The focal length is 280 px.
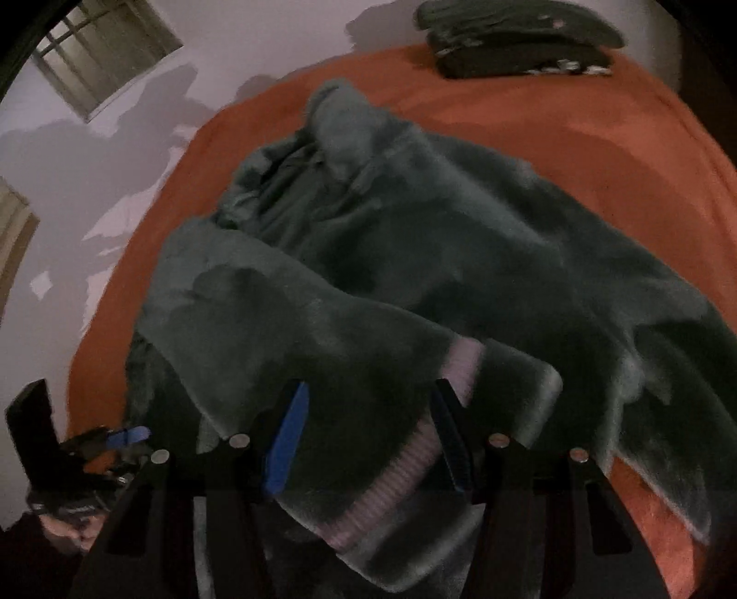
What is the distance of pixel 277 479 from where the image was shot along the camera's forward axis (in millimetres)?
73

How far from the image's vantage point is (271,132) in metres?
0.39

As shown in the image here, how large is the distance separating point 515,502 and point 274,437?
7.3cm

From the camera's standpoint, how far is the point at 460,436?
81 mm

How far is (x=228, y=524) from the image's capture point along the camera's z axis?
45 mm

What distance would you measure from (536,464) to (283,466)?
0.261 ft

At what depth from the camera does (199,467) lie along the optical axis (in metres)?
0.07

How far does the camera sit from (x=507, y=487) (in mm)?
56

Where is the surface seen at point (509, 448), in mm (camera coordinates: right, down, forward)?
(43, 41, 71)

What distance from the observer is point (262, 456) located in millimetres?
72

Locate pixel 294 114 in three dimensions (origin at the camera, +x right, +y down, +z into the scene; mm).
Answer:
(-126, -348, 397)

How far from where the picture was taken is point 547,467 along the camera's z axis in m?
0.06

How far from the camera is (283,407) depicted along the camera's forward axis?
9.7cm

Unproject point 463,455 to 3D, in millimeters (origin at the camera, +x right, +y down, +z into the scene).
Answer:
(30, 44, 76)
